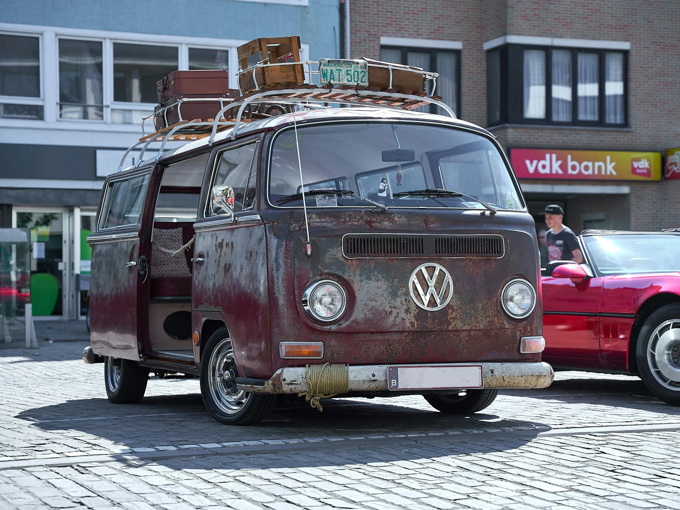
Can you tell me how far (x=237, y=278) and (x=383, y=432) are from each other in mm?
1418

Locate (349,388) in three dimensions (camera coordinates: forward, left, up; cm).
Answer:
(636, -6, -83)

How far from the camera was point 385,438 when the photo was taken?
6536mm

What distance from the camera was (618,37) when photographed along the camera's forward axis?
978 inches

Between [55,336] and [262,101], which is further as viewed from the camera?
[55,336]

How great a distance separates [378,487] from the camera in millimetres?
5002

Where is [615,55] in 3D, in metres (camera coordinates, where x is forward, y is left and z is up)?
(25.04, -6.75, 4.89)

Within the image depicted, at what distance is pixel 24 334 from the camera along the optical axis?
17475mm

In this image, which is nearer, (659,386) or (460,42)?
(659,386)

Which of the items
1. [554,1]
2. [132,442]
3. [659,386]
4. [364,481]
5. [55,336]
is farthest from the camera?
[554,1]

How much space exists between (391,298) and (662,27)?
21.0 metres

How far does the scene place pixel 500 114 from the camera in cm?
2419

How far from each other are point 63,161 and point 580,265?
14527 millimetres

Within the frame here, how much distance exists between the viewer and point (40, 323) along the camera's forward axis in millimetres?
21738

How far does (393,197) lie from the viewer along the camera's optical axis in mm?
6824

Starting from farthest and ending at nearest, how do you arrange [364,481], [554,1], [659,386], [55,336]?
1. [554,1]
2. [55,336]
3. [659,386]
4. [364,481]

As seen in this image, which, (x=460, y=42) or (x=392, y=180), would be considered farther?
(x=460, y=42)

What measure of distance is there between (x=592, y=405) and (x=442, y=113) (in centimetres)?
1638

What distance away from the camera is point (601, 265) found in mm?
9494

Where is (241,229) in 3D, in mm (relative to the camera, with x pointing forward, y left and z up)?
(6915, 665, 174)

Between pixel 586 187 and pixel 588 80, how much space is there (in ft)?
8.90

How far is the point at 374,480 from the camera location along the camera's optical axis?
517 cm

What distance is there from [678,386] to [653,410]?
1.26ft
